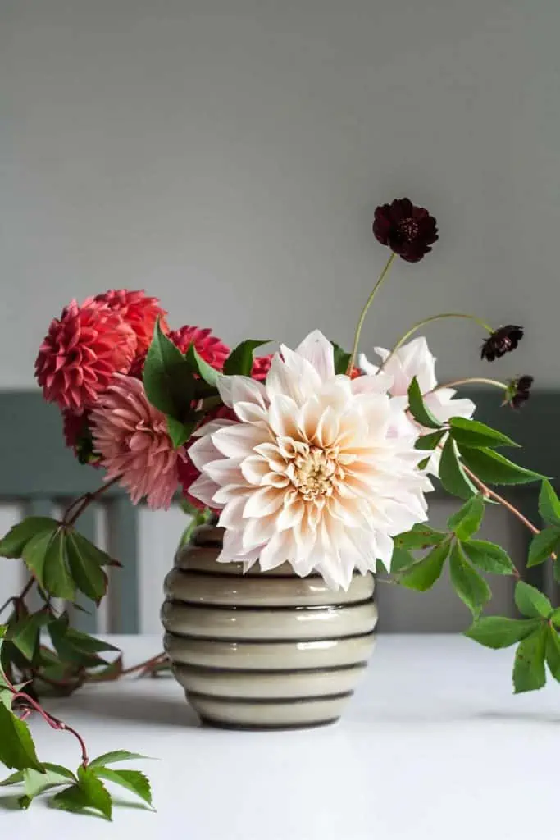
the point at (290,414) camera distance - 41.8 inches
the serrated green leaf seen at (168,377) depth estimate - 44.0 inches
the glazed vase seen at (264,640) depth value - 45.8 inches
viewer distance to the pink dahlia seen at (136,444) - 45.1 inches
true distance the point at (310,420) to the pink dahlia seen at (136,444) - 5.9 inches
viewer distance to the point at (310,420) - 42.0 inches
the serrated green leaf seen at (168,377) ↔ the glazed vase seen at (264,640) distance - 8.2 inches
